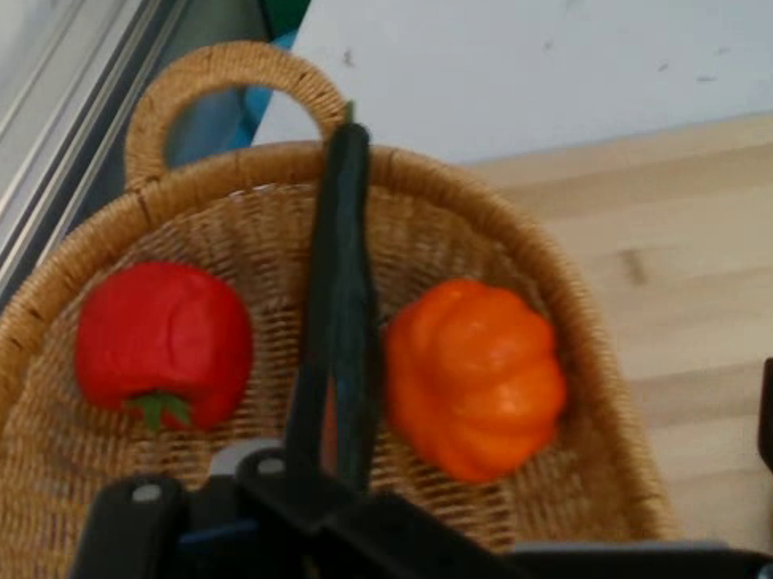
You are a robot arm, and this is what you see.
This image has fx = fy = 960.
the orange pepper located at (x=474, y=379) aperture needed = 7.7 cm
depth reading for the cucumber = 39.7 cm
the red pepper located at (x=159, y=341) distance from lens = 39.6 cm
